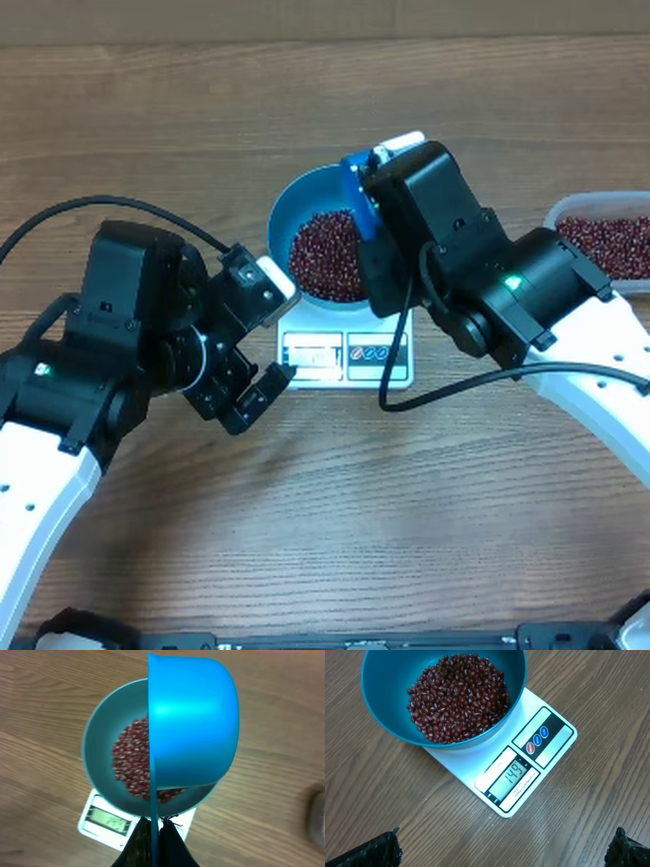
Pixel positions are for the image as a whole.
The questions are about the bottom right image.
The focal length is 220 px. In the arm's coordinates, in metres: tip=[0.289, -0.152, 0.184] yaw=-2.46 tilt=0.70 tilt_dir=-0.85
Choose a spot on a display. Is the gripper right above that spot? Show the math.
Display: pixel (512, 774)
Spot straight below the gripper: (510, 830)
Error right in the picture ≈ 0.001 m
Error up in the picture ≈ 0.068 m
Picture right, in the arm's axes = (cos(yaw), sin(yaw)) = (cos(-2.46), sin(-2.46)) = (-0.777, -0.630)
Picture up, in the arm's axes = (-sin(yaw), cos(yaw)) = (0.630, -0.777)
Move = error right * picture right + error up * picture up = 0.001 * (-0.777, -0.630) + 0.068 * (0.630, -0.777) = (0.042, -0.053) m
New position = tip + move = (0.289, -0.152) + (0.042, -0.053) = (0.331, -0.205) m
Length of the move = sqrt(0.042^2 + (-0.053)^2) = 0.068 m
Lined up (within 0.02 m)? 0.068 >= 0.02, so no
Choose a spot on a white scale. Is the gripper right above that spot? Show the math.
White scale: pixel (467, 761)
Spot straight below the gripper: (510, 830)
Error right in the picture ≈ -0.055 m
Error up in the picture ≈ 0.085 m
Picture right, in the arm's axes = (cos(yaw), sin(yaw)) = (cos(-2.46), sin(-2.46)) = (-0.777, -0.630)
Picture up, in the arm's axes = (-sin(yaw), cos(yaw)) = (0.630, -0.777)
Move = error right * picture right + error up * picture up = -0.055 * (-0.777, -0.630) + 0.085 * (0.630, -0.777) = (0.096, -0.031) m
New position = tip + move = (0.289, -0.152) + (0.096, -0.031) = (0.385, -0.183) m
Length of the move = sqrt(0.096^2 + (-0.031)^2) = 0.101 m
Lined up (within 0.02 m)? 0.101 >= 0.02, so no
